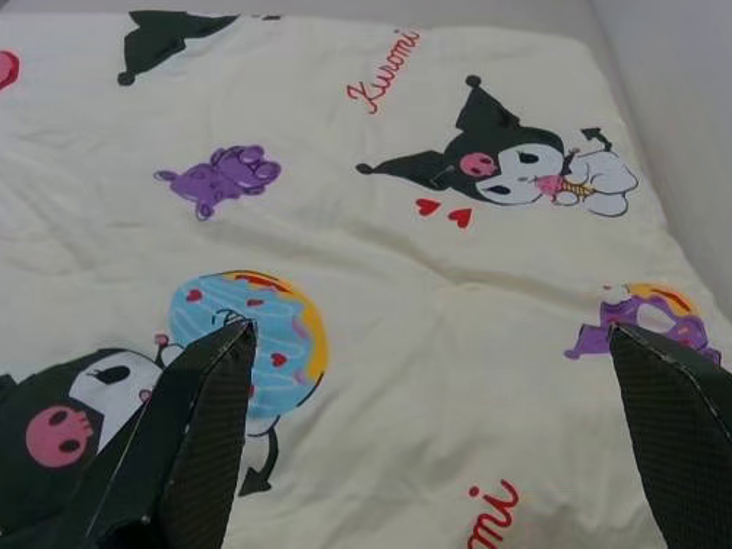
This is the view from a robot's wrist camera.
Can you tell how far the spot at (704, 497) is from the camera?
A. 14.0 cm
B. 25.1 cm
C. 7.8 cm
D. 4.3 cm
C. 7.8 cm
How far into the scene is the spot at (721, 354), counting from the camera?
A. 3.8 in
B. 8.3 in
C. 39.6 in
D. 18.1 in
D. 18.1 in
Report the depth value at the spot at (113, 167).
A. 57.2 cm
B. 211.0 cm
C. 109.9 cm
A. 57.2 cm
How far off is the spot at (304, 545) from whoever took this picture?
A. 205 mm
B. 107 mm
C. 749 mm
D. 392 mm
D. 392 mm
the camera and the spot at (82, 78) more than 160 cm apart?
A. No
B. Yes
A. No
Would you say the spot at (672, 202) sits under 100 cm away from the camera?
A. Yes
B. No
A. Yes
